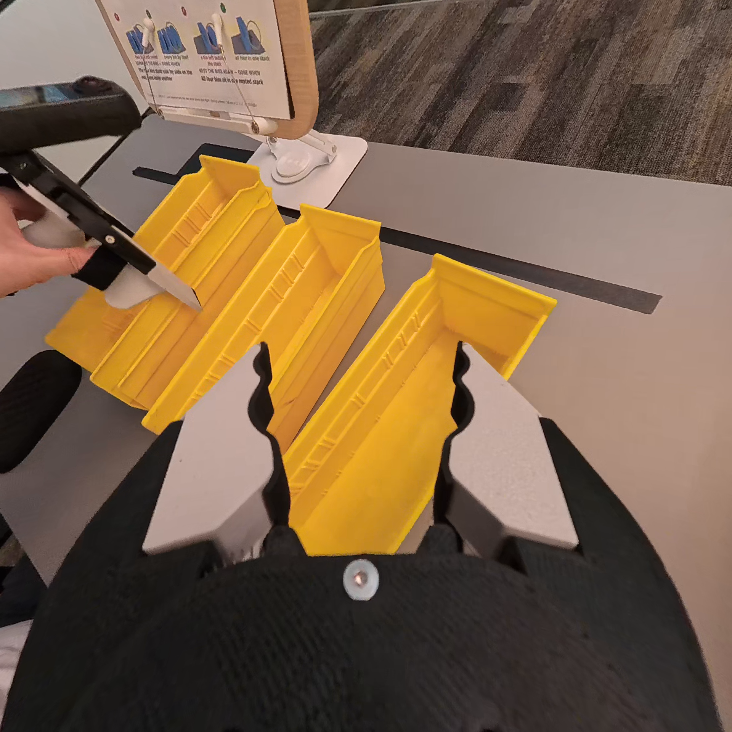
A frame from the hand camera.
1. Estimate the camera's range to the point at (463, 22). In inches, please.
72.2
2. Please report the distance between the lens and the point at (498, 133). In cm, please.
142.3
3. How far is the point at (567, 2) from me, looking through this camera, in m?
1.646
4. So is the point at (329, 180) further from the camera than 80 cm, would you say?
No.
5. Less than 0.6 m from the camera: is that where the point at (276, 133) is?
Yes.
